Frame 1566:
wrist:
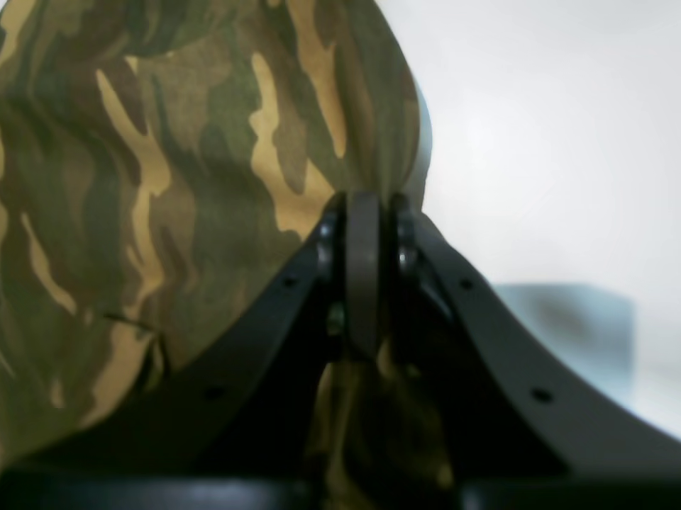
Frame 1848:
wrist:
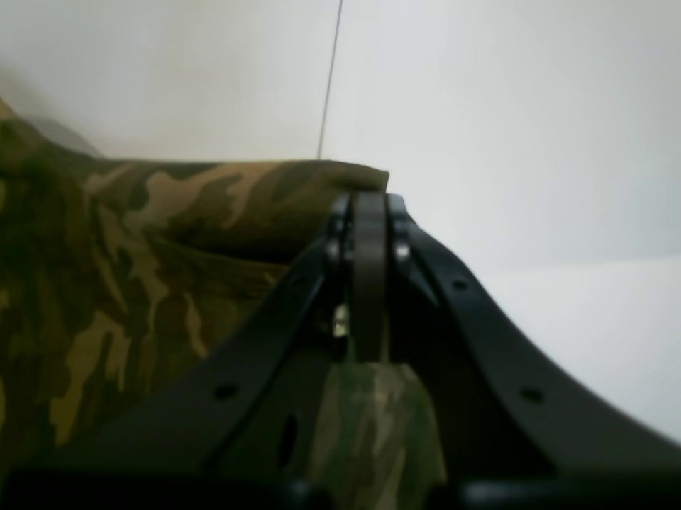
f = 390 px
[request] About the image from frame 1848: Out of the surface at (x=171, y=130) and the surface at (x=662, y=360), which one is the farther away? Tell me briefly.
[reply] Farther: the surface at (x=171, y=130)
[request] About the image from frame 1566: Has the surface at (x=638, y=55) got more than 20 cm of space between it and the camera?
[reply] No
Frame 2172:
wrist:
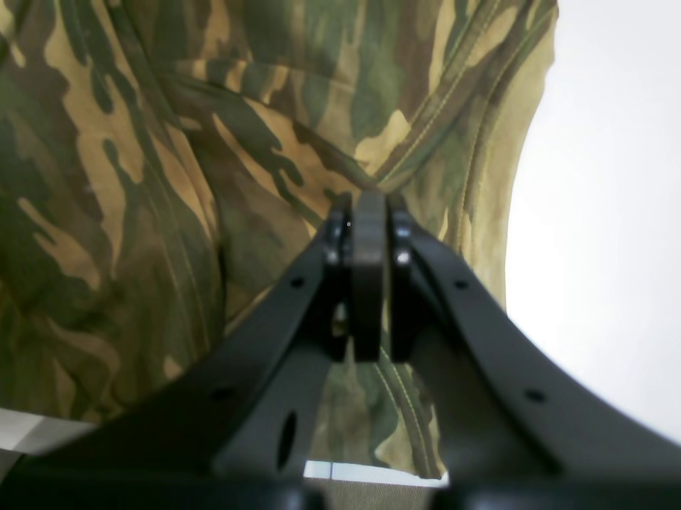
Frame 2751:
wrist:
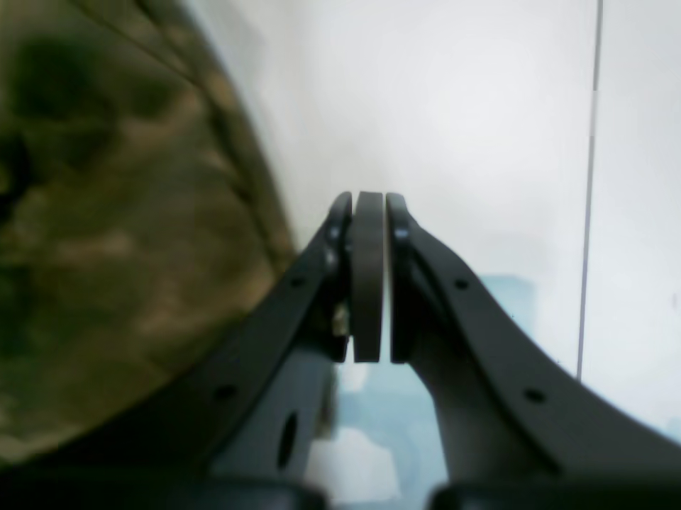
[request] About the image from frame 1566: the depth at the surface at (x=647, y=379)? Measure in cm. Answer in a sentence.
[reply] I'd say 9.5 cm.
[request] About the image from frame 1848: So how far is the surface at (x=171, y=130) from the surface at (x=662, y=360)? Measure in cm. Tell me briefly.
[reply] Estimated: 33.6 cm.
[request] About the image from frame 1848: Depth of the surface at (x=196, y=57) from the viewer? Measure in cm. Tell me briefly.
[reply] About 27.5 cm.
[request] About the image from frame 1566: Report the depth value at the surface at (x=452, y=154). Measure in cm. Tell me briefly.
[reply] Depth: 11.3 cm.
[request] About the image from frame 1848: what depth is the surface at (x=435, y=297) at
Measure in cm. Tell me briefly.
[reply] Approximately 8.1 cm.
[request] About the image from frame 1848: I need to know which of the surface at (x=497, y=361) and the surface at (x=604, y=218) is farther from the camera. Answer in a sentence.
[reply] I'd go with the surface at (x=604, y=218).
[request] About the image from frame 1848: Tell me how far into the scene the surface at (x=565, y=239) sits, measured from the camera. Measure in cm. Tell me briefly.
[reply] 23.2 cm, roughly.
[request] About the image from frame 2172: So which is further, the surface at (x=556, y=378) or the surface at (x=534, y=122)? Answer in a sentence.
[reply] That's the surface at (x=534, y=122).
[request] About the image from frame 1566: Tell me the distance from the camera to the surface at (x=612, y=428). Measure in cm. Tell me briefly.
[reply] 4.7 cm.
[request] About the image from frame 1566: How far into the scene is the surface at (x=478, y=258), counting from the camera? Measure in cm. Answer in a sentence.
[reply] Its depth is about 11.1 cm.
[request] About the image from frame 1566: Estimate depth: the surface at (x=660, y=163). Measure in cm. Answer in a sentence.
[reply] The camera is 9.4 cm from the surface at (x=660, y=163).
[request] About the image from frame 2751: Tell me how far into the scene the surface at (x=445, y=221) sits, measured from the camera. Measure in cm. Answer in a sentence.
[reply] Its depth is about 15.8 cm.
